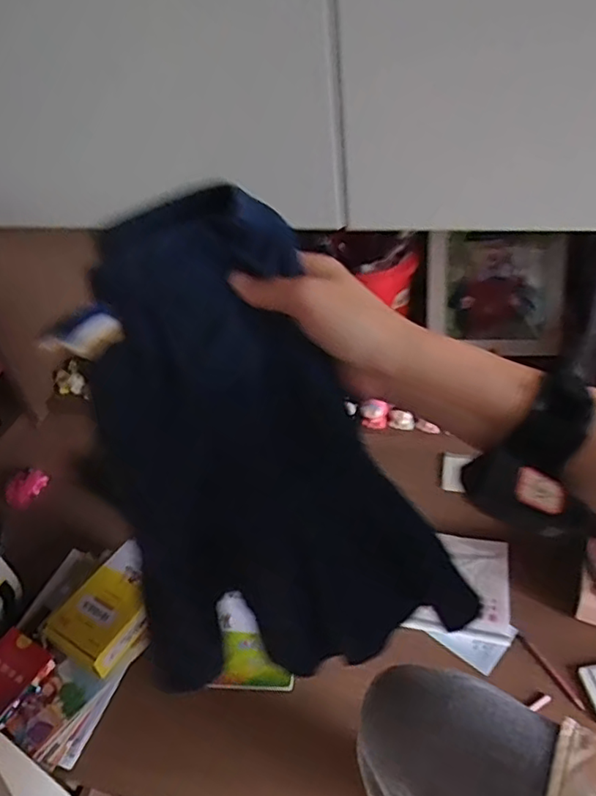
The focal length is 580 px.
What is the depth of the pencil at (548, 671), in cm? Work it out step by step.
Opposite edges: (517, 632), (585, 711)
Real size across the view: about 16.5 cm
Apparent size = sqrt((585 - 517)^2 + (711 - 632)^2) = 104 px
Distance = focal length * real size / apparent size = 580 * 16.5 / 104 = 92.0 cm
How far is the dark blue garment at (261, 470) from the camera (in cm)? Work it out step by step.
Opposite edges: (188, 193), (350, 664)
Real size across the view: about 31.9 cm
Apparent size = sqrt((350 - 188)^2 + (664 - 193)^2) = 498 px
Distance = focal length * real size / apparent size = 580 * 31.9 / 498 = 37.2 cm
